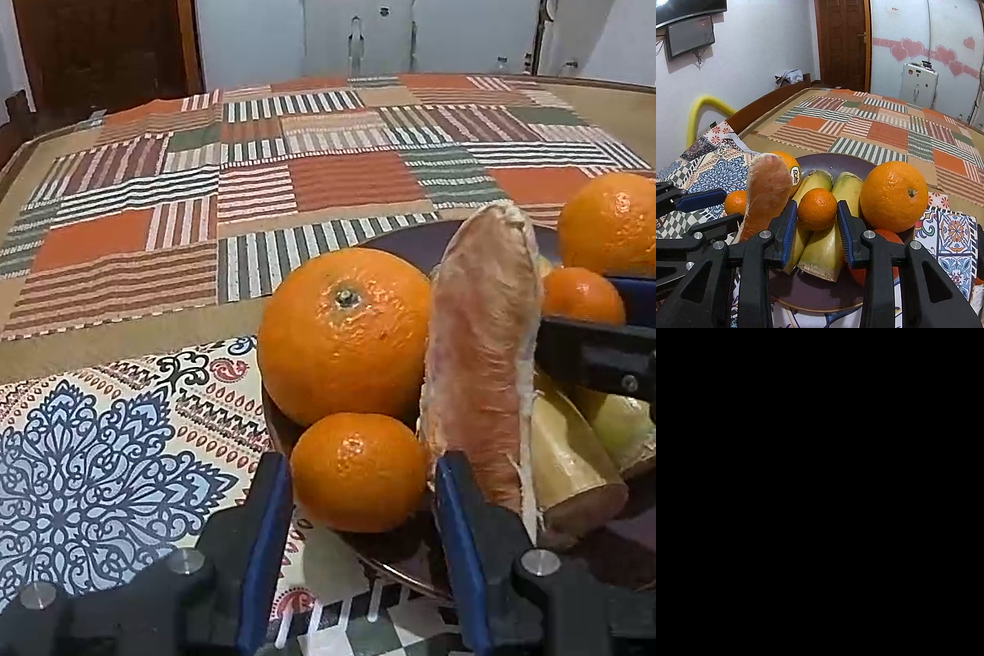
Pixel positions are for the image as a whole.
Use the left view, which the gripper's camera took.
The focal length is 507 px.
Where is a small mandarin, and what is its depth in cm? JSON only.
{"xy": [359, 471], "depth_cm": 12.1}
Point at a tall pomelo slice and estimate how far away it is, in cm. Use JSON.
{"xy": [486, 369], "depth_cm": 11.8}
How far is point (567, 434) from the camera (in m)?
0.138
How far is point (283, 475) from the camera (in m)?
0.110
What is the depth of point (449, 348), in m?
0.132
